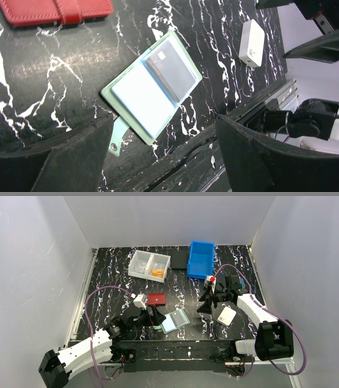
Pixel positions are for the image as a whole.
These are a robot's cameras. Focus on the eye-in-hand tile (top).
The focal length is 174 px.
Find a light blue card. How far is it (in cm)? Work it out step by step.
Pixel: (137, 102)
Endpoints: (125, 75), (165, 122)
Apparent size = sqrt((165 - 125)^2 + (122 - 75)^2) = 62 px
Actual size: about 9.1 cm
Distance from the camera = focal length * actual size / apparent size = 174 * 9.1 / 62 = 25.5 cm
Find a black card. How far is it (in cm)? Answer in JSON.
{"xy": [172, 69], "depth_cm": 27.0}
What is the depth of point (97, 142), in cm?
11.6
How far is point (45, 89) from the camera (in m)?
0.181
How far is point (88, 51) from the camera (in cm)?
20.8
